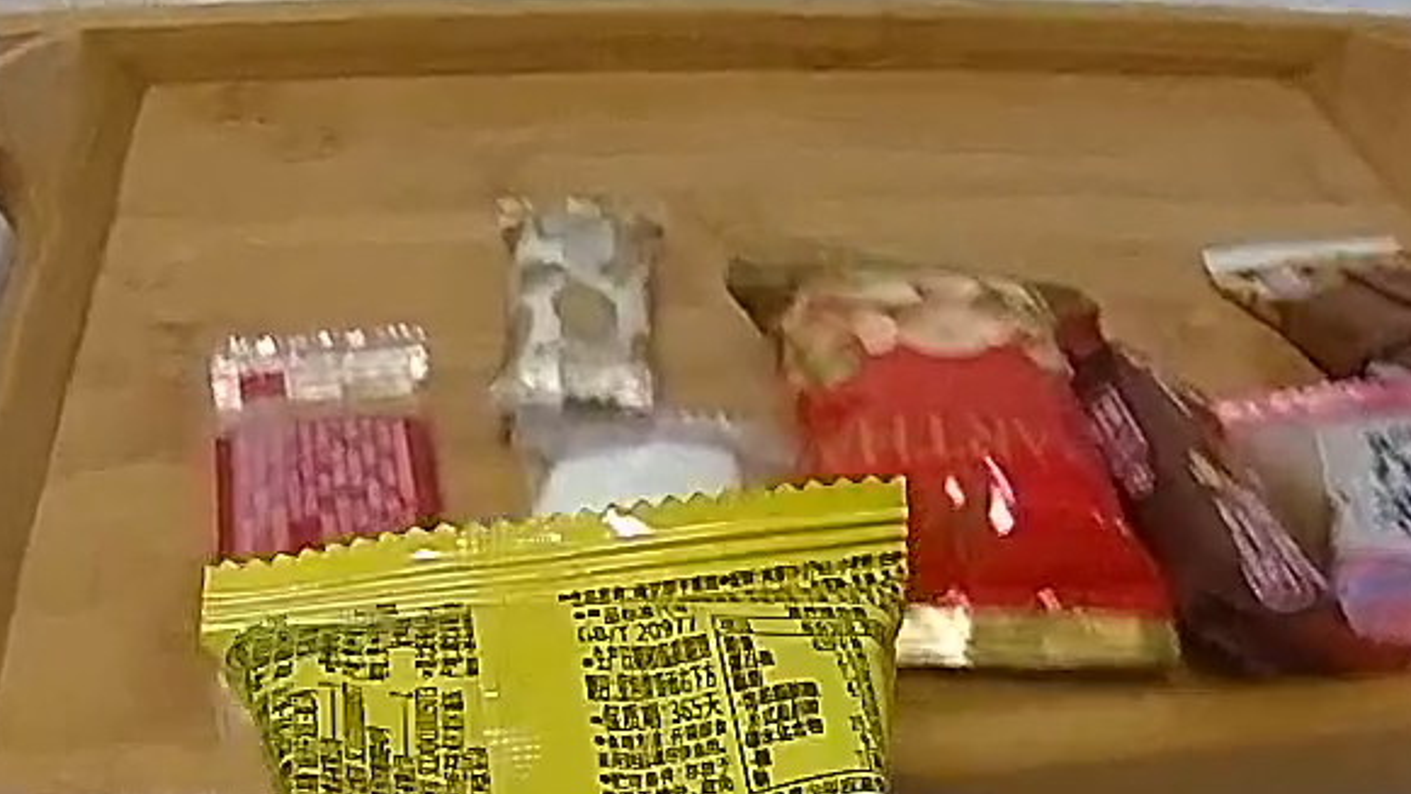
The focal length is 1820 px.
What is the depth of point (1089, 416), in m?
0.28
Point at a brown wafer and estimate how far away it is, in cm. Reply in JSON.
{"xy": [1390, 316], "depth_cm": 33.2}
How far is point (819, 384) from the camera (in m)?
0.28
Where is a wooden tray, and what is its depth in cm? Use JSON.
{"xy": [30, 559], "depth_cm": 28.7}
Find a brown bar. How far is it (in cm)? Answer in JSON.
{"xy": [1220, 511], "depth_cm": 25.8}
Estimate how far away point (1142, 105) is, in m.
0.44
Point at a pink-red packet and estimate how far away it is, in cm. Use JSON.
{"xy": [326, 450], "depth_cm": 29.9}
